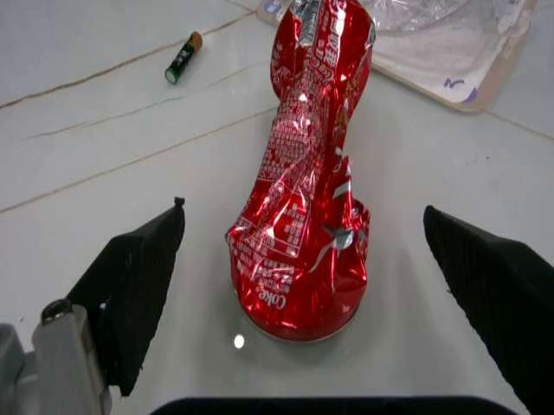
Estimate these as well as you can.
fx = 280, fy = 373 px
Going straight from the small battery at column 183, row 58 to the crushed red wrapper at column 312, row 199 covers 16 cm.
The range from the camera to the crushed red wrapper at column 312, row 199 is 11 cm.
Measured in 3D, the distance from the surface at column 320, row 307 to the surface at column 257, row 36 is 20 cm.
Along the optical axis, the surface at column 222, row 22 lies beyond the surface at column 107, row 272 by 18 cm.
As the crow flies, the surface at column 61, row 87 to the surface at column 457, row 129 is 30 cm.
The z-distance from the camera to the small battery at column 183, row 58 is 21 cm.
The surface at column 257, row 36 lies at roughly 24 cm from the camera.
